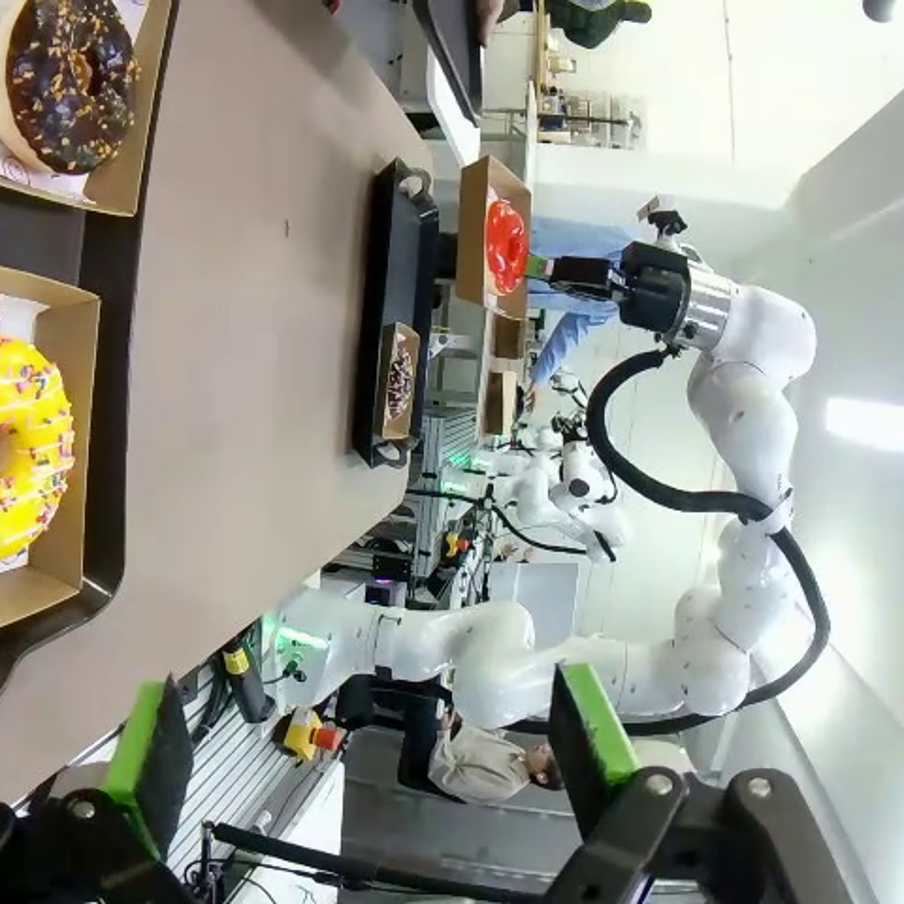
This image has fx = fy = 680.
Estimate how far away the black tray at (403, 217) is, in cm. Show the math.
Physical span: about 40.5 cm
Opposite edges: (383, 463), (409, 168)
Apparent span = sqrt((409 - 383)^2 + (463 - 168)^2) = 296 px
Depth = focal length * physical span / apparent span = 680 * 40.5 / 296 = 93.0 cm
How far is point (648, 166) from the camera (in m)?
3.752
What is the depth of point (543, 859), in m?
3.839
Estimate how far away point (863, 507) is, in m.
2.632
